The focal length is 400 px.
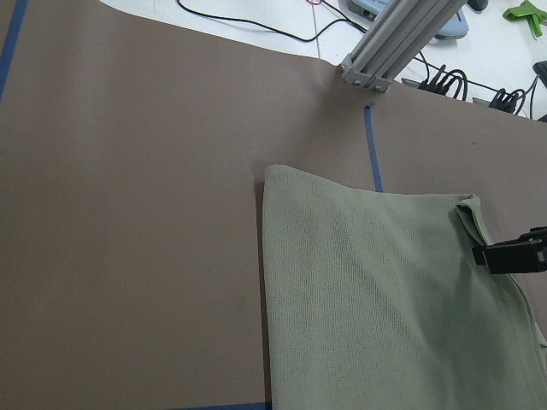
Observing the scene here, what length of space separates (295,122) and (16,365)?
0.350 meters

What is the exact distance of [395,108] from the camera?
543 millimetres

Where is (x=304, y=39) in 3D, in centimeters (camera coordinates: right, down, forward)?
(5.4, -29.4, 69.7)

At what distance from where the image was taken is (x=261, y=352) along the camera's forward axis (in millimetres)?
345

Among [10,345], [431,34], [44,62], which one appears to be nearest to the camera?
[10,345]

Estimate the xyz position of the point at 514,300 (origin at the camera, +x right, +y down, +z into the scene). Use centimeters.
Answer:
(29.1, 11.3, 48.0)

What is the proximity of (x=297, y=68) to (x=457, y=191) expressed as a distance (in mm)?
265

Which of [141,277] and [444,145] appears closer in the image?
[141,277]

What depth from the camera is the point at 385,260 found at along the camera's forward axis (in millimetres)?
434

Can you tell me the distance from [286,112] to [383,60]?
138 millimetres

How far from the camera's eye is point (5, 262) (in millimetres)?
301

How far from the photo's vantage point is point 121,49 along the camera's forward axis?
1.364ft

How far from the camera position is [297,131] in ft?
1.517

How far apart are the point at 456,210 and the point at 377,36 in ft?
0.775

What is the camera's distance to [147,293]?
0.330 metres

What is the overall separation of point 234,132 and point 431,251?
0.866 ft

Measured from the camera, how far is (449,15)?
43.2 cm

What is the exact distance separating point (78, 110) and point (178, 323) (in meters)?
0.218

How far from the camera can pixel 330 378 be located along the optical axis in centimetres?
35.6

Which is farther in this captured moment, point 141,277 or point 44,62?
point 44,62

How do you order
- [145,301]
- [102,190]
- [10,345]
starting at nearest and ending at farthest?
[10,345]
[145,301]
[102,190]

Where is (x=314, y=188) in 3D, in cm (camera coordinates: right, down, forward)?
(4.4, -2.0, 43.0)
